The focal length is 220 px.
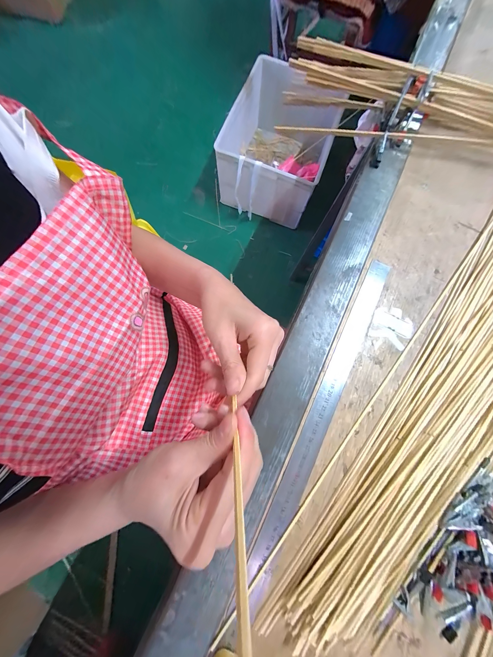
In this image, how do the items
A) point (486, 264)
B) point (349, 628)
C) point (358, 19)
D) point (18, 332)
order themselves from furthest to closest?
point (358, 19) > point (486, 264) > point (349, 628) > point (18, 332)

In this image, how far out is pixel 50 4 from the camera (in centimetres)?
110.3

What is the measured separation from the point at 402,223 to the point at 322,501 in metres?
0.40

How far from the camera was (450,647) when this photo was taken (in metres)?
0.23

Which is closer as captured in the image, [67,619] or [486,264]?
[486,264]

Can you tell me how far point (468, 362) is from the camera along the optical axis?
277 mm

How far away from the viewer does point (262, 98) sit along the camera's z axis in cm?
100.4

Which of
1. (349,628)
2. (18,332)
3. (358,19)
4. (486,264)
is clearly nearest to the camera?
(18,332)

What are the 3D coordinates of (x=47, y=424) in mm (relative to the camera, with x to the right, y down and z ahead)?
(-165, 80, 182)

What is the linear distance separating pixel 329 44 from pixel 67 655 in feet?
7.57

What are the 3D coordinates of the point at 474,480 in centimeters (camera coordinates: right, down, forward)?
(25.7, 17.2, 24.7)

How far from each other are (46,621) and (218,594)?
3.463 ft

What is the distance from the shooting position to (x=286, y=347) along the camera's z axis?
0.28 m

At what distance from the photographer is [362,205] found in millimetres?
330

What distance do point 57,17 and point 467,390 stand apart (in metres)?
2.26

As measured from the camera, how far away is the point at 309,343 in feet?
0.93

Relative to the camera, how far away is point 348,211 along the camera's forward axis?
12.92 inches

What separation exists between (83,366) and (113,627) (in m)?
1.10

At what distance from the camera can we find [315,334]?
28.8cm

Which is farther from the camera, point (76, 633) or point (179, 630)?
point (76, 633)

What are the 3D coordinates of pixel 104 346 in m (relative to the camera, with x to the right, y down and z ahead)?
(-0.138, 0.018, 0.214)

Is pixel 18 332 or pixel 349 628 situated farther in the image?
pixel 349 628

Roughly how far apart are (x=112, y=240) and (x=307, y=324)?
0.24 m
